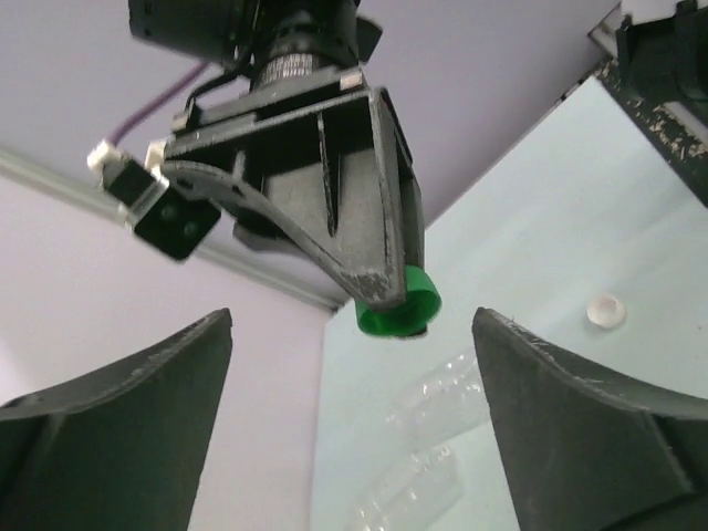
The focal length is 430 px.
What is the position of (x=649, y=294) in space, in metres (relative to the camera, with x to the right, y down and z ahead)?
(0.270, 0.024, 0.396)

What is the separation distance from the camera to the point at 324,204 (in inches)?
6.75

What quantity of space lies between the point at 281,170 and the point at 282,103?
29mm

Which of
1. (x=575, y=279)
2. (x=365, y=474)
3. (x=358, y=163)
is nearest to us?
(x=358, y=163)

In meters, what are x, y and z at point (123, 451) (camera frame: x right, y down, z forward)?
(-0.045, 0.035, 0.082)

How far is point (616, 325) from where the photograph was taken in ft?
1.345

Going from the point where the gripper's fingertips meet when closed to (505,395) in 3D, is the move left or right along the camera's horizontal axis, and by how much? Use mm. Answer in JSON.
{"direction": "right", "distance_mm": 43}

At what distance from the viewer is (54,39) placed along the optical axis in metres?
0.634

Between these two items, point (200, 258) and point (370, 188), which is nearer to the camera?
point (370, 188)

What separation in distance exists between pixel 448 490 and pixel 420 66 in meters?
0.586

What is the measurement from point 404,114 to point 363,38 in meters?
0.448

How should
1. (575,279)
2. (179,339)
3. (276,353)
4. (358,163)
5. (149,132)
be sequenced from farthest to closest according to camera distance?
1. (276,353)
2. (149,132)
3. (575,279)
4. (358,163)
5. (179,339)

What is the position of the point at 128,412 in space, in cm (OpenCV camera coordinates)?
(-4.5, 2.8, 8.4)

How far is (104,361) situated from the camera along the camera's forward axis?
69.3cm

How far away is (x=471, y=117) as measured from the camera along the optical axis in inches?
27.91

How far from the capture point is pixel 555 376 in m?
0.090

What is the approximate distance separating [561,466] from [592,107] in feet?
1.941

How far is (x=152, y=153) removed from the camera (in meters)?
0.237

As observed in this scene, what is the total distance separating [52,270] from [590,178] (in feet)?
2.721

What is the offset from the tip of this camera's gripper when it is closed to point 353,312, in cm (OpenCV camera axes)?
(-0.7, 7.4, 76.0)

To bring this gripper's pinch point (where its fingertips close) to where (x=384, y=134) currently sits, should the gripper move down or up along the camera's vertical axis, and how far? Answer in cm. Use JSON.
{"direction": "up", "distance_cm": 6.9}

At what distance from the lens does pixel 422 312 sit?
163mm

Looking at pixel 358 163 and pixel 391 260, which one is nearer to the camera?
pixel 391 260

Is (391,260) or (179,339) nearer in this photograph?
(179,339)

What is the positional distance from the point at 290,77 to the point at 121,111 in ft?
2.117

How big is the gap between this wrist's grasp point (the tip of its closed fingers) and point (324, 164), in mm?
63

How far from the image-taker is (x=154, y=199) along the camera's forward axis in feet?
0.759
